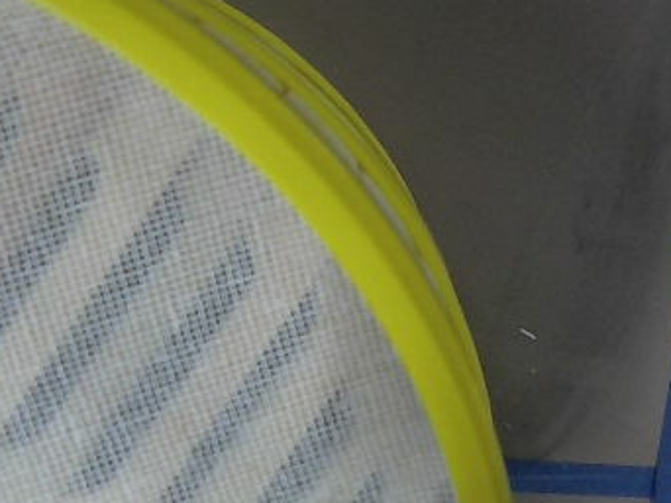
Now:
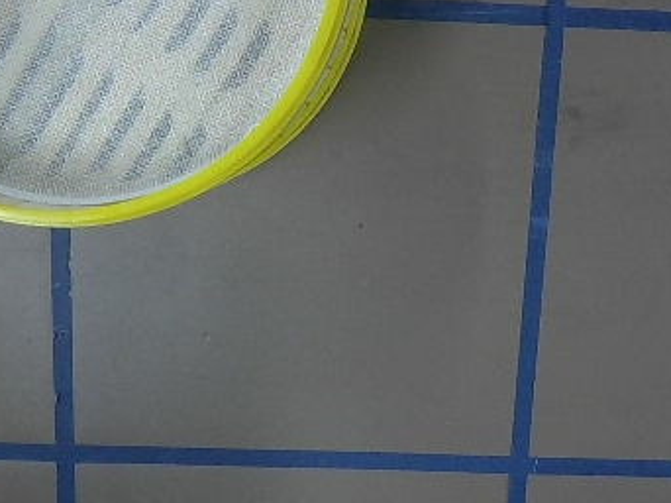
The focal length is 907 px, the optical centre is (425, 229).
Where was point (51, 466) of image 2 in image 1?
out of view
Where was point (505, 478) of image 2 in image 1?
out of view
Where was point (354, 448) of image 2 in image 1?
out of view
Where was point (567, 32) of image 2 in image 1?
out of view
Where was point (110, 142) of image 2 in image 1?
out of view
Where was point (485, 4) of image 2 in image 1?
[553, 465]
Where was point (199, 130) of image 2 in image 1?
out of view
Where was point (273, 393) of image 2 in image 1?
out of view
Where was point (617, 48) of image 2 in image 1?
out of view
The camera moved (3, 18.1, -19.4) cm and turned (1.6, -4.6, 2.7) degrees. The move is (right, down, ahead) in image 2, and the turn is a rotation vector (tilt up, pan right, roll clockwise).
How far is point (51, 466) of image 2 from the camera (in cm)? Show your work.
Match in image 1: out of view, so can't triangulate
Depth ≈ 48.5 cm
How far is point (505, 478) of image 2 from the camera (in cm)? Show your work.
Match in image 1: out of view, so can't triangulate
Depth ≈ 49.6 cm
